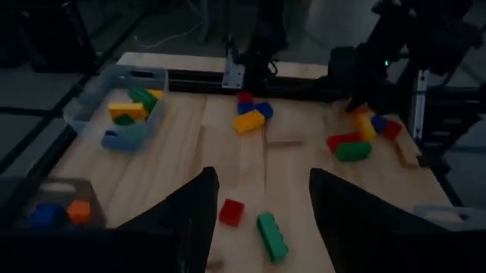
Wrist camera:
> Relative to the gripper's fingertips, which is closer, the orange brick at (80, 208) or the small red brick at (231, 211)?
the small red brick
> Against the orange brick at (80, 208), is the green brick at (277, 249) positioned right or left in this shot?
right
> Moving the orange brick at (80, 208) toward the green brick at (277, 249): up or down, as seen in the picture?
down
